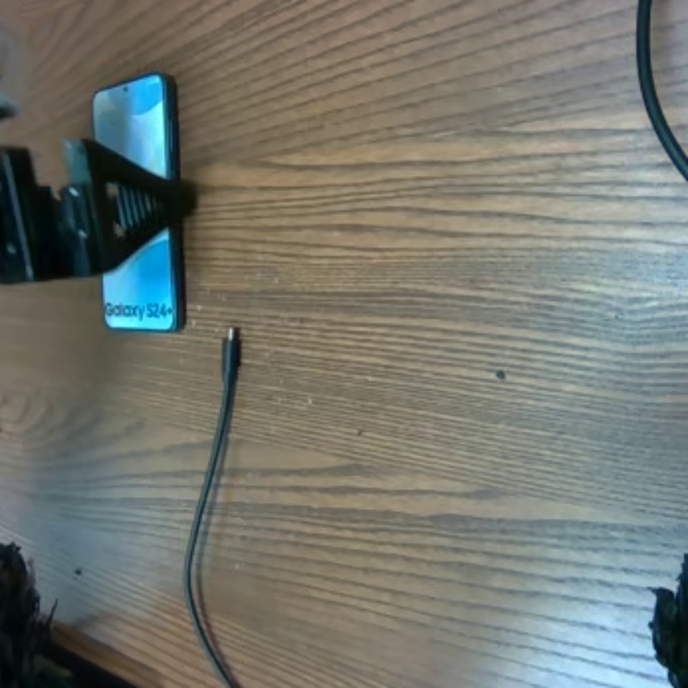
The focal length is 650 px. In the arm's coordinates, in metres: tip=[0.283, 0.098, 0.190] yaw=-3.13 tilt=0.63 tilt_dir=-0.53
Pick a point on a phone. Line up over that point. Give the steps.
Phone: pixel (135, 106)
Where the gripper would land: (626, 389)
Error right in the image ≈ -0.290 m
Error up in the image ≈ 0.148 m
Image right, in the arm's axes = (cos(yaw), sin(yaw)) = (cos(-3.13), sin(-3.13)) = (-1.000, -0.012)
Image up, in the arm's axes = (-sin(yaw), cos(yaw)) = (0.012, -1.000)
Move = error right · image right + error up · image up = -0.290 · (-1.000, -0.012) + 0.148 · (0.012, -1.000) = (0.292, -0.145) m
Goal = tip + move = (0.283, 0.098) + (0.292, -0.145) = (0.575, -0.047) m
Length of the move = √(0.292² + (-0.145)²) = 0.326 m
Lined up before moving (within 0.02 m)? 0.326 ≥ 0.02, so no
